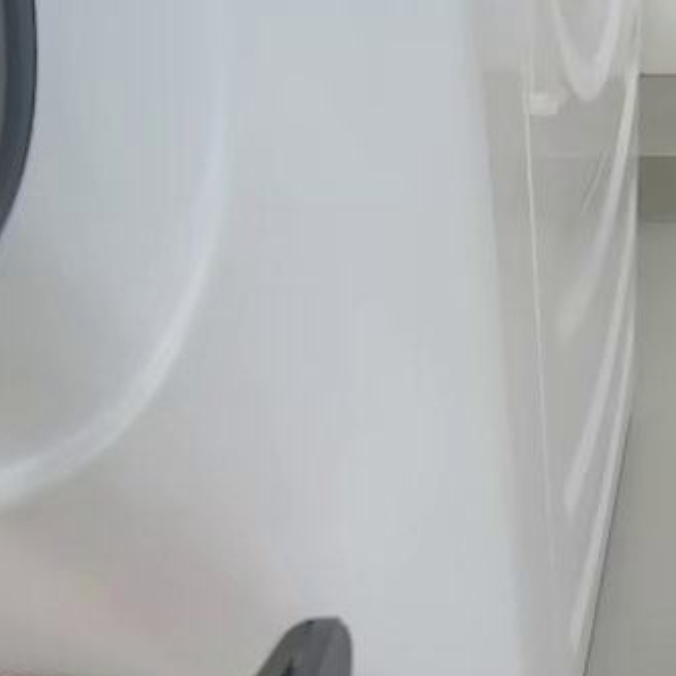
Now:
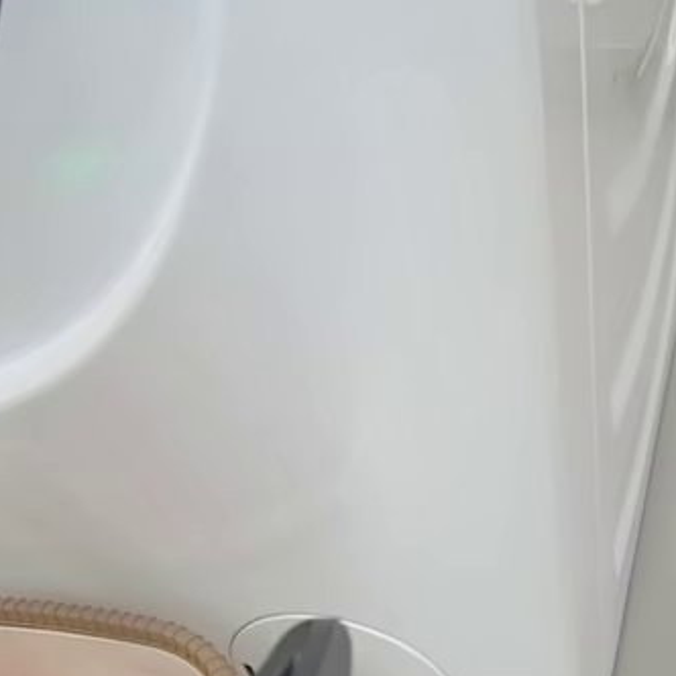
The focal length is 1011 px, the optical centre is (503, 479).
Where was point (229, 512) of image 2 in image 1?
[218, 596]
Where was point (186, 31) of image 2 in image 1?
[195, 186]
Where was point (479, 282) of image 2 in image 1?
[445, 394]
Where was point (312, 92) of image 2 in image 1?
[303, 239]
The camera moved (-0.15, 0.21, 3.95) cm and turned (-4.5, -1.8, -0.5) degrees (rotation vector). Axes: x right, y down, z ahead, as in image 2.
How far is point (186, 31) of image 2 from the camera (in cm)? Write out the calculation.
Match in image 1: (195, 186)
Lens distortion: small
Without the rotation = (195, 186) rotated by (4.5, 1.8, 0.5) degrees = (225, 98)
Parallax in y = 98 - 31 = 67 px
Pixels from centre = 98 - 479 = -381 px
Depth = (focal length × move down - pixels from centre × move ahead) / parallax = (1011 × 0.21 - (-381) × 3.95) / 67 = (212.31 - (-1504.95)) / 67 = 1717.26 / 67 = 25.6 cm
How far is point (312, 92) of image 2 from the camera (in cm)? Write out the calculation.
Match in image 1: (303, 239)
Lens distortion: small
Without the rotation = (303, 239) rotated by (4.5, 1.8, 0.5) degrees = (334, 153)
Parallax in y = 153 - 92 = 61 px
Pixels from centre = 153 - 479 = -326 px
Depth = (focal length × move down - pixels from centre × move ahead) / parallax = (1011 × 0.21 - (-326) × 3.95) / 61 = (212.31 - (-1287.7)) / 61 = 1500.01 / 61 = 24.6 cm
